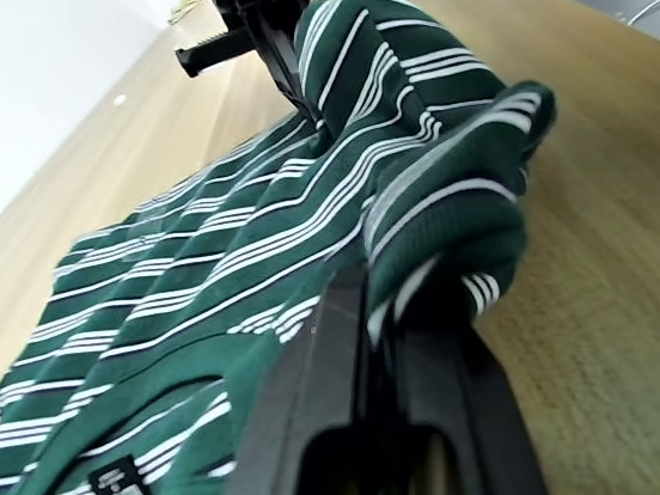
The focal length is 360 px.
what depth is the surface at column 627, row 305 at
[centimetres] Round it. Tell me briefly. About 9 cm from the camera.
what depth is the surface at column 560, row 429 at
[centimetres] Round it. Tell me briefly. About 8 cm from the camera.
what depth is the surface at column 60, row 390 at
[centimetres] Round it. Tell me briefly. About 19 cm from the camera.
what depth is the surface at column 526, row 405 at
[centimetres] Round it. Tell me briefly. About 9 cm from the camera.
